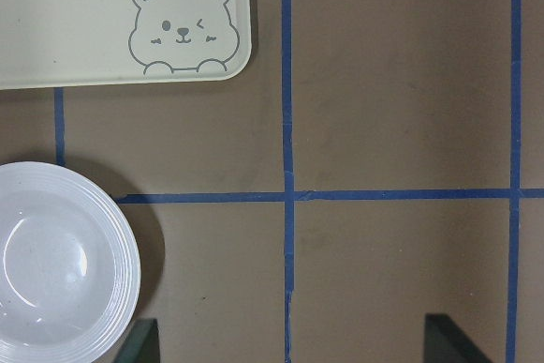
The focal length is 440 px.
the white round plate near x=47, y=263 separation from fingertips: 0.393 m
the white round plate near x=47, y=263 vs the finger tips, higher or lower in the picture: higher
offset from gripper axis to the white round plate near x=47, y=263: 0.239 m left and 0.078 m down
